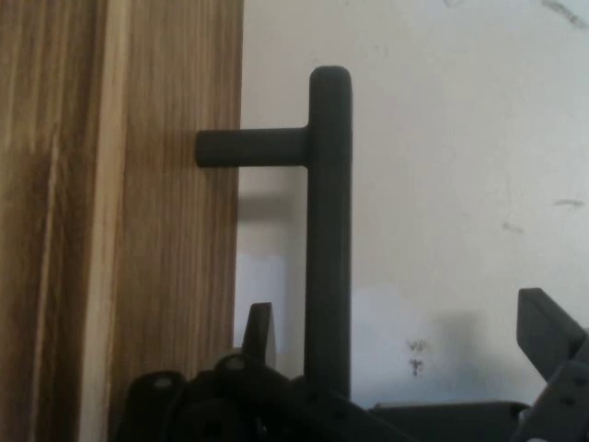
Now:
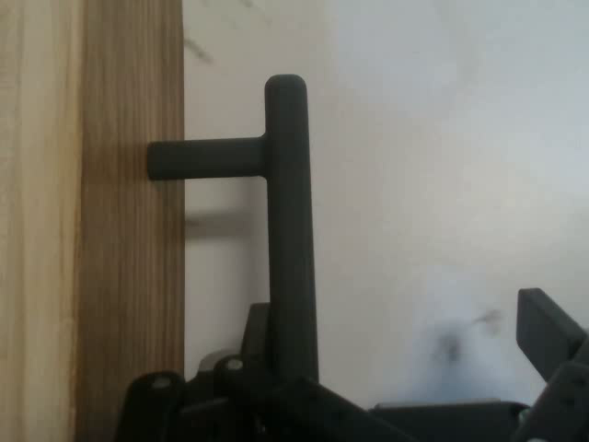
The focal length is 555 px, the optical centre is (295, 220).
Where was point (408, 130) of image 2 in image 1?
out of view
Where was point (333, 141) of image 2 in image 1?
out of view
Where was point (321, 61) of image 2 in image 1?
out of view
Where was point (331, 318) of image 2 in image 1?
out of view
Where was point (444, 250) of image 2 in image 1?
out of view
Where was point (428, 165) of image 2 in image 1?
out of view
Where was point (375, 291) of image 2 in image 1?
out of view
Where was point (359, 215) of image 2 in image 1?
out of view
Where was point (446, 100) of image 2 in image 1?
out of view
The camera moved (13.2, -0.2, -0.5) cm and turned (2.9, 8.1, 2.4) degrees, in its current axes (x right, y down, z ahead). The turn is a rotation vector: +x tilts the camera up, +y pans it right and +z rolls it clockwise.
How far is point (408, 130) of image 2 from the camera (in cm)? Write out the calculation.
Same point in image 1: out of view, so can't triangulate
Depth by eye ≈ 26.3 cm
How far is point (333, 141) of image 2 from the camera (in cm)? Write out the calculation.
Same point in image 1: out of view, so can't triangulate
Depth by eye ≈ 26.4 cm
